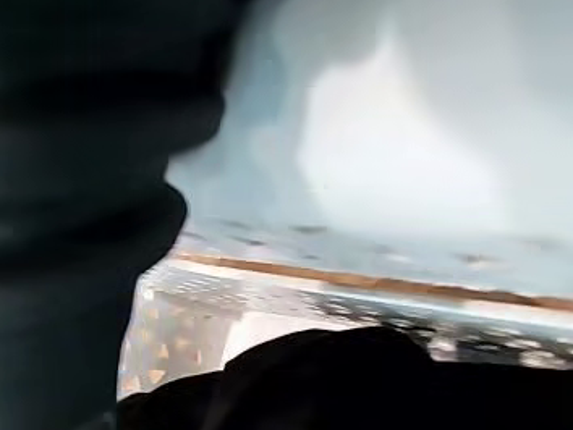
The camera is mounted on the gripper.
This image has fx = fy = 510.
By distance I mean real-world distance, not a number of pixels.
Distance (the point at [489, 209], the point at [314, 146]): 2.4 cm.
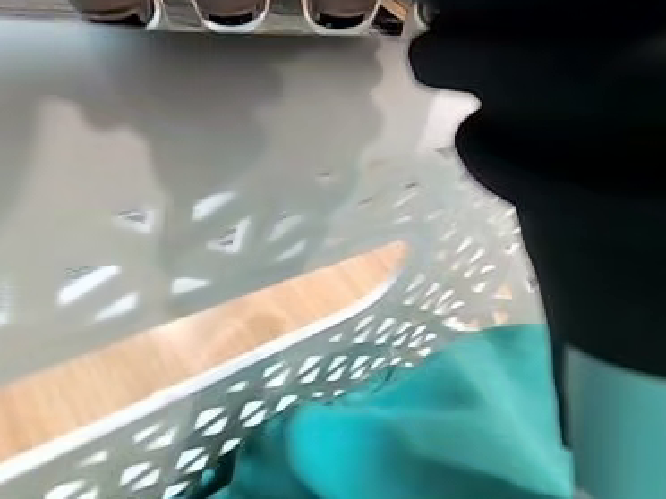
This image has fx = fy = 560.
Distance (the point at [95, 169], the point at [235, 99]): 2.8 cm.
